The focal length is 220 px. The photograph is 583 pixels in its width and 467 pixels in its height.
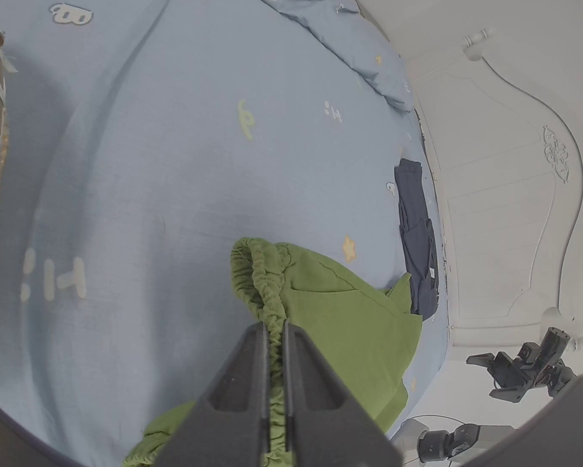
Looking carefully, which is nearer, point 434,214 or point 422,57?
point 434,214

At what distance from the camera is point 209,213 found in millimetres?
184

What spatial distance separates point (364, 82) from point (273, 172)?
0.511 meters

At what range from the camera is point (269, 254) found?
4.27 inches

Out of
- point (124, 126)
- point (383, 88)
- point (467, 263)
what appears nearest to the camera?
point (124, 126)

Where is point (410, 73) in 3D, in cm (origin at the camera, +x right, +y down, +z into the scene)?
(68.3, -86.8, 96.5)

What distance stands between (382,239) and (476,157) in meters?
0.763

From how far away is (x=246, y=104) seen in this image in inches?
8.96

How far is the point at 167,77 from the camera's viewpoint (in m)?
0.162

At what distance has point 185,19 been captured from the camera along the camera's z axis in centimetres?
17.6

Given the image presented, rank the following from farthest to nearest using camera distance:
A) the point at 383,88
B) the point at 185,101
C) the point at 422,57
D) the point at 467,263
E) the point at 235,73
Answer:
1. the point at 422,57
2. the point at 467,263
3. the point at 383,88
4. the point at 235,73
5. the point at 185,101

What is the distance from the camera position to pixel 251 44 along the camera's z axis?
24.7cm

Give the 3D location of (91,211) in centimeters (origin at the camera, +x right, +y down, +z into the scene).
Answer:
(-13.9, -1.2, 11.8)

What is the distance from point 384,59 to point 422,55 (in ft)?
2.687

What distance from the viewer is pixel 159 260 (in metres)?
0.150

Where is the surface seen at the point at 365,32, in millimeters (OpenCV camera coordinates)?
(224, -565, 469)

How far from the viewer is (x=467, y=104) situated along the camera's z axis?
75.3 cm

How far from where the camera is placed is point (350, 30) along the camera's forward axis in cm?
42.0

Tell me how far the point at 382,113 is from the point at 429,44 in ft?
3.302

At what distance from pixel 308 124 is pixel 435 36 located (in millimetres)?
1408

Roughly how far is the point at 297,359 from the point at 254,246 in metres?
0.057

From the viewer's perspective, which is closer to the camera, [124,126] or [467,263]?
[124,126]

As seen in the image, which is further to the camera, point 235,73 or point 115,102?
point 235,73
